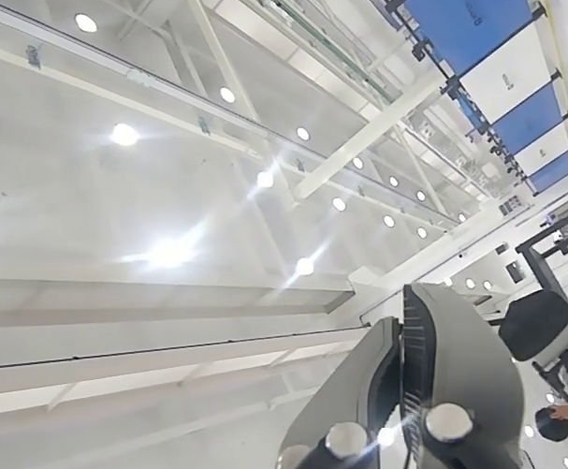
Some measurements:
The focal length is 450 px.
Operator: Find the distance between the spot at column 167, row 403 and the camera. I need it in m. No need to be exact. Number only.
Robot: 3.9
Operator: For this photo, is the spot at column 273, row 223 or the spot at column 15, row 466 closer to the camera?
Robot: spot at column 15, row 466
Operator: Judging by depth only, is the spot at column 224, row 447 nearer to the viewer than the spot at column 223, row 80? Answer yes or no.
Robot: yes
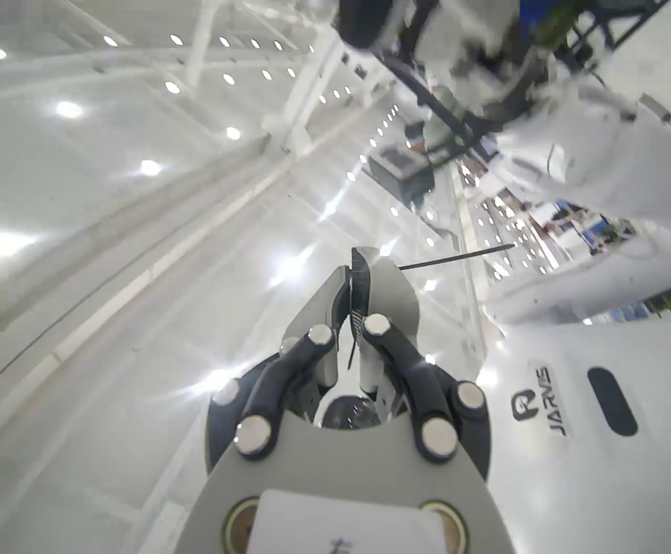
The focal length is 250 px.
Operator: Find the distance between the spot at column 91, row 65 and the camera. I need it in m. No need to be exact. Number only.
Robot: 2.8
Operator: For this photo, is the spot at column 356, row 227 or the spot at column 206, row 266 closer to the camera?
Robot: spot at column 206, row 266
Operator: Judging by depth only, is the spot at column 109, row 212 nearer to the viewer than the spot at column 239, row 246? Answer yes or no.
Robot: yes
